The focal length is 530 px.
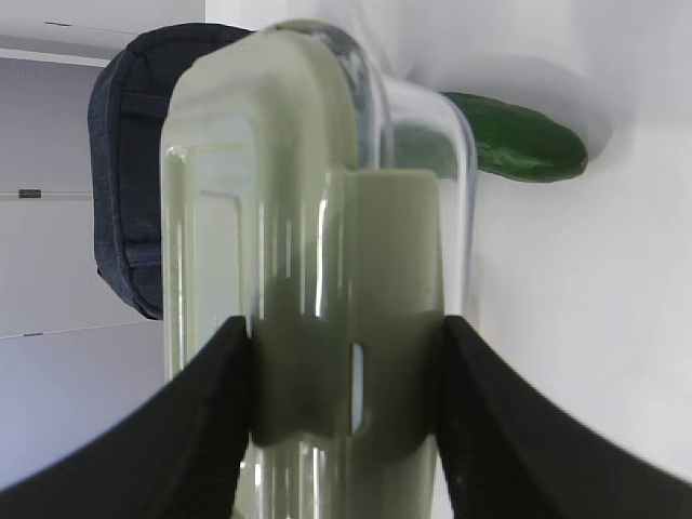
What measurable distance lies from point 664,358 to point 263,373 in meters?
0.21

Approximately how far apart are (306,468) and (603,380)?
0.22 meters

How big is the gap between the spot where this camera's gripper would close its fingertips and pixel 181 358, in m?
0.06

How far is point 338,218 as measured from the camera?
9.6cm

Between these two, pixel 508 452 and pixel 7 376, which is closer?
pixel 508 452

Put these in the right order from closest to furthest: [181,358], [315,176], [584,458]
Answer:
1. [584,458]
2. [315,176]
3. [181,358]

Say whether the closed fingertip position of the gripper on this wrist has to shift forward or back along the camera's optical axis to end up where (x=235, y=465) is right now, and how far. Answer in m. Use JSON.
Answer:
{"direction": "back", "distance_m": 0.023}

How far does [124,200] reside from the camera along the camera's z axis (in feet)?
1.26

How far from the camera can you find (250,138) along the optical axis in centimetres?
11.0

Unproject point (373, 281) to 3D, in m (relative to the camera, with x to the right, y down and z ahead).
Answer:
(0.005, 0.008, 0.098)

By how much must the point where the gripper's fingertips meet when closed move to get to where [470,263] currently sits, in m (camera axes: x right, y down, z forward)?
(0.080, -0.011, 0.223)

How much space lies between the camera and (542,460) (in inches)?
2.65

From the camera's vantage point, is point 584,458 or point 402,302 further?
point 402,302

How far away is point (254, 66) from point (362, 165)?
0.122 feet

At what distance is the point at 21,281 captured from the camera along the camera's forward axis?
1.11 meters

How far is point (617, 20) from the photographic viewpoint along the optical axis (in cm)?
25.5

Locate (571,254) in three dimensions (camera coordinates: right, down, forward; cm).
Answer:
(11.8, 0.8, 28.2)

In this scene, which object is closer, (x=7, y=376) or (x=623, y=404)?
(x=623, y=404)

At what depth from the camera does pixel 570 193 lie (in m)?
0.28

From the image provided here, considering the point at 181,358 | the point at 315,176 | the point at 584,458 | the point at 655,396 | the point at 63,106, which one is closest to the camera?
the point at 584,458

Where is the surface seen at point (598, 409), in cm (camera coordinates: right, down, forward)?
(12.7, 8.6, 27.2)

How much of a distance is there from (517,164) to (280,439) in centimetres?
20.4

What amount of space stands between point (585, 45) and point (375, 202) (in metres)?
0.23

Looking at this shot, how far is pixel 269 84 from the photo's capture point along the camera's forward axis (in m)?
0.11

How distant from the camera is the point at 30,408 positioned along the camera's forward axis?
3.816 ft

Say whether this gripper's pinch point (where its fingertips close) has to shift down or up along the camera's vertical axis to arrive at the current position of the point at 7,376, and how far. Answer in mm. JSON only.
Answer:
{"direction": "down", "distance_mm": 263}

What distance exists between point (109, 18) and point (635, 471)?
114.0cm
